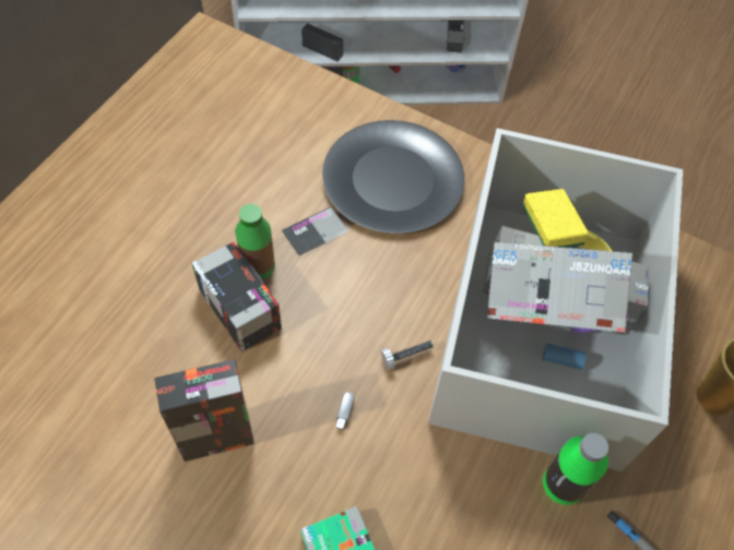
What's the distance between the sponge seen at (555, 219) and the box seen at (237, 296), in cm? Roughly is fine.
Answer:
44 centimeters.
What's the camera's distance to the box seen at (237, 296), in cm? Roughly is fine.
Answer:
108 centimeters.
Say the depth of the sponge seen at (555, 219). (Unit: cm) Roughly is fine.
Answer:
107 centimeters.
